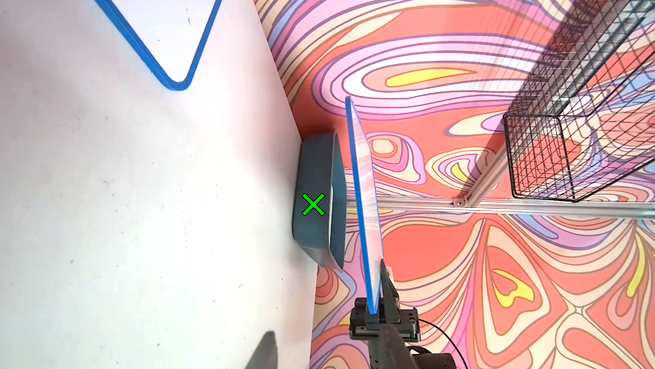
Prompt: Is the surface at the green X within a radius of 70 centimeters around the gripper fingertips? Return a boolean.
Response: True

